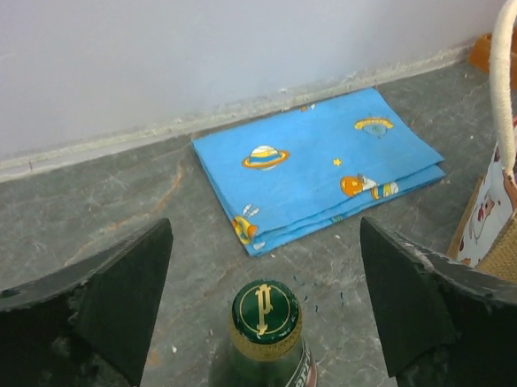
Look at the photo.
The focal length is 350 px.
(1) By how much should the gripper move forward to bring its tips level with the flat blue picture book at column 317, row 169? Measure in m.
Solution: 0.195 m.
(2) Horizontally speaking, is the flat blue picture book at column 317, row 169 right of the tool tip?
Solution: Yes.
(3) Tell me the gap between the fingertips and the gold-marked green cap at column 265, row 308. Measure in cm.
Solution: 3.6 cm.
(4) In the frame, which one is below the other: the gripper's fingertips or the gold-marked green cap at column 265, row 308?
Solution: The gold-marked green cap at column 265, row 308.
